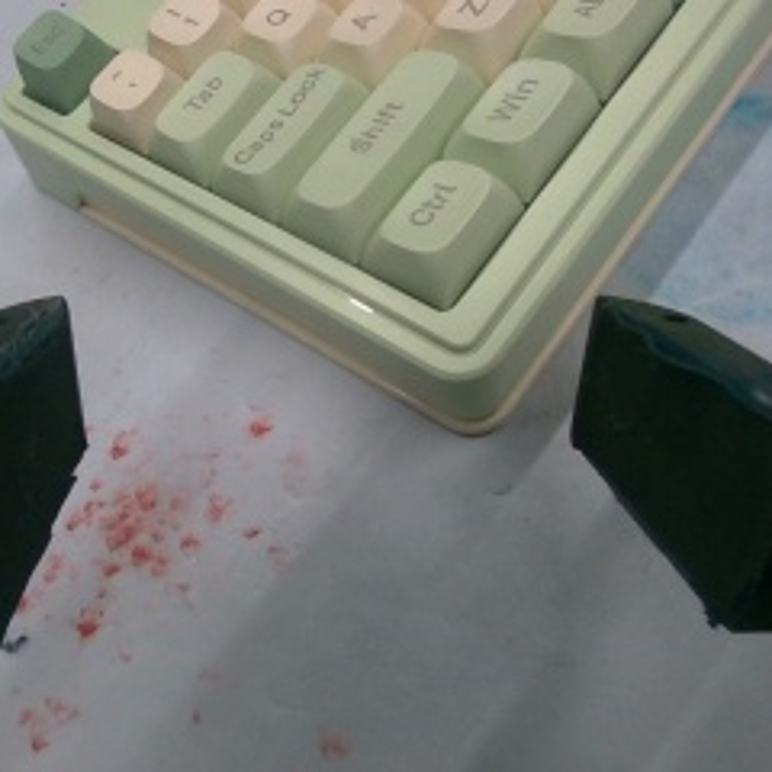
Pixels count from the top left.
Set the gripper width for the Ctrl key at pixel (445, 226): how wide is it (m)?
around 0.023 metres
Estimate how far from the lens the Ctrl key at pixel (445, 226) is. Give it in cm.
around 10.9 centimetres
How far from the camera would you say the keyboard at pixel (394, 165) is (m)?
around 0.118 metres
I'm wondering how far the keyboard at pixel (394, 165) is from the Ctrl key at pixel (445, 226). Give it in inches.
around 0.7 inches
